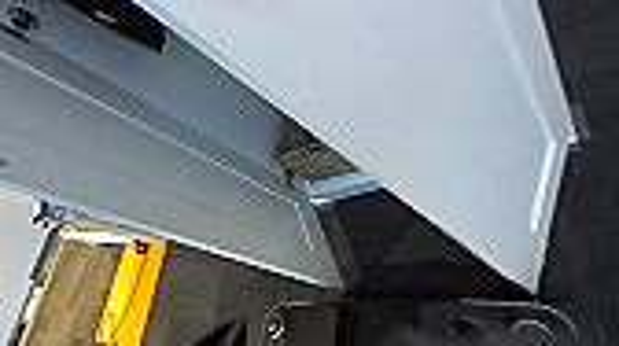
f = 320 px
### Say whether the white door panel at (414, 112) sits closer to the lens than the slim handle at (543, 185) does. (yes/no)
Yes

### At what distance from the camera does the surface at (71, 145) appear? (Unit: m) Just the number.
0.583

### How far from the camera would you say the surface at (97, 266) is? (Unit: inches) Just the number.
93.1

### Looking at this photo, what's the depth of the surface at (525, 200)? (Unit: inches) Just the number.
23.2

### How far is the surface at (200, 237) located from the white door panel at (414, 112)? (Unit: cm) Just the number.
50.9

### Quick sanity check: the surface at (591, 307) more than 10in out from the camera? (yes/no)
Yes

